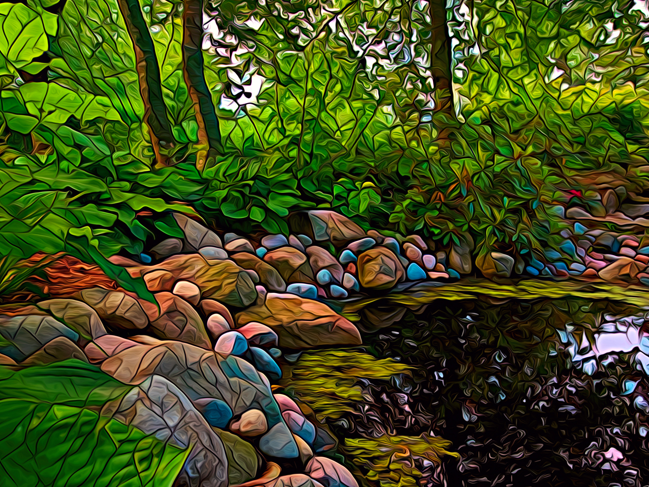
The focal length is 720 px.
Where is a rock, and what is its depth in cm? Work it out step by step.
Pixel: (197, 375)
Edges: (112, 355), (277, 404)
Size in pixels = √((277 - 112)² + (404 - 355)²) = 172 px
Real size ≈ 38.0 cm
Distance from the camera = focal length × real size / size in pixels = 720 × 38.0 / 172 = 159.1 cm
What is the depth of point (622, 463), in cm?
168.7
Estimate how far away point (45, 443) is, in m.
1.066
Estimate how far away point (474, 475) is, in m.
1.635
